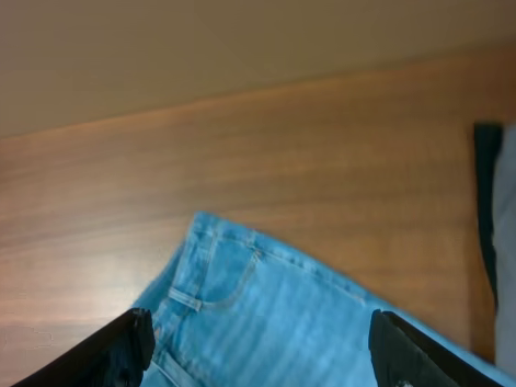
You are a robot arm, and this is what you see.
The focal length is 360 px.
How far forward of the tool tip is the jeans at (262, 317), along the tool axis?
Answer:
26.2 centimetres.
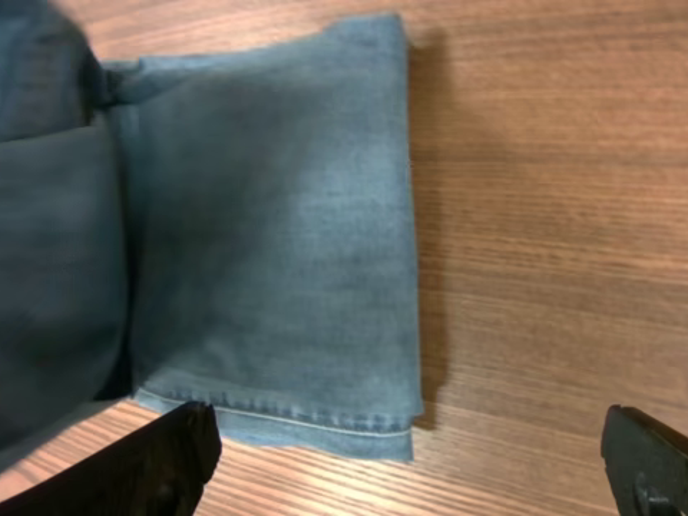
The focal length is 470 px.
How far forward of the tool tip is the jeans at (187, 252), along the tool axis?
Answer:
18.1 centimetres.
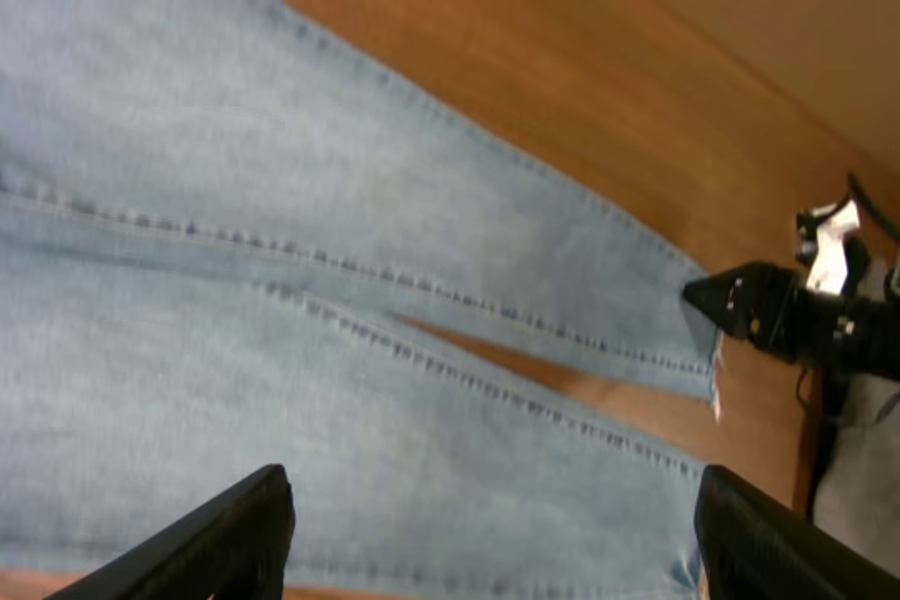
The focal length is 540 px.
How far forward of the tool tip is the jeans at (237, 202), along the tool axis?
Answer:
27.2 centimetres.
